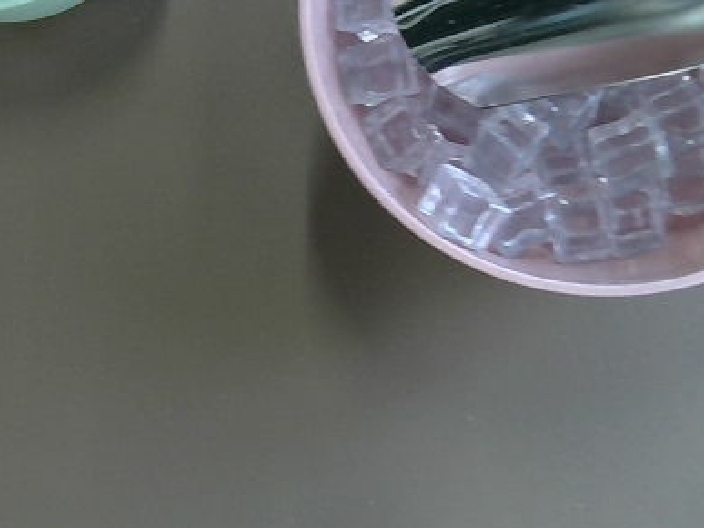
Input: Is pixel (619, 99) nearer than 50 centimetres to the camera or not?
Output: yes
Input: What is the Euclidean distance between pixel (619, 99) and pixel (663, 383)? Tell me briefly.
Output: The distance from pixel (619, 99) to pixel (663, 383) is 12.5 centimetres.
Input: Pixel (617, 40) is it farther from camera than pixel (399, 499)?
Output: no
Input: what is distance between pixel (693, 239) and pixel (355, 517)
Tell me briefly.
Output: Going straight from pixel (693, 239) to pixel (355, 517) covers 17.8 centimetres.
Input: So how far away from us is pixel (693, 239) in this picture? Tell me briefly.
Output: The camera sees pixel (693, 239) at a depth of 30.8 centimetres.
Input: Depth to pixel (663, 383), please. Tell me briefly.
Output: The range from the camera to pixel (663, 383) is 35.5 centimetres.
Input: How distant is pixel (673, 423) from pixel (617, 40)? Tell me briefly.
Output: The direct distance between pixel (617, 40) and pixel (673, 423) works out to 16.6 centimetres.
